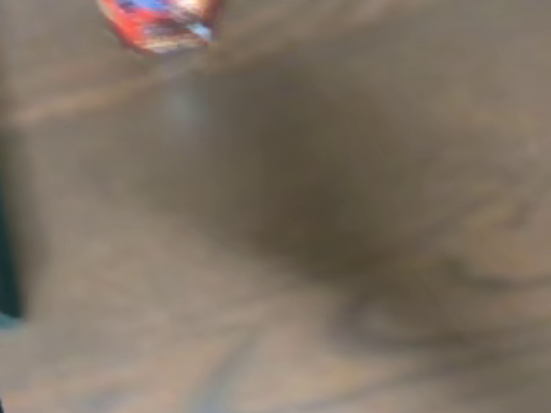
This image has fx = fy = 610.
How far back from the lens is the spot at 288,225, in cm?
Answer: approx. 37.9 cm
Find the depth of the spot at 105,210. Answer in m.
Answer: approx. 0.384 m
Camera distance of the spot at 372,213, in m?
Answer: approx. 0.382 m
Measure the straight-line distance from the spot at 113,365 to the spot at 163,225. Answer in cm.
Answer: approx. 8.8 cm
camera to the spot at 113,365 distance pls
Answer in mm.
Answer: approx. 352 mm
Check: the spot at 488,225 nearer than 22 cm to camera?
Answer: no
